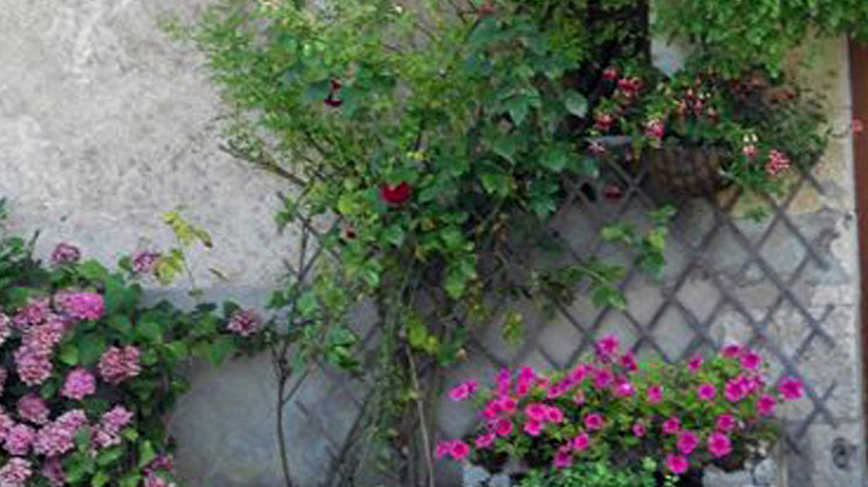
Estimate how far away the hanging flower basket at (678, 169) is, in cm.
656.2
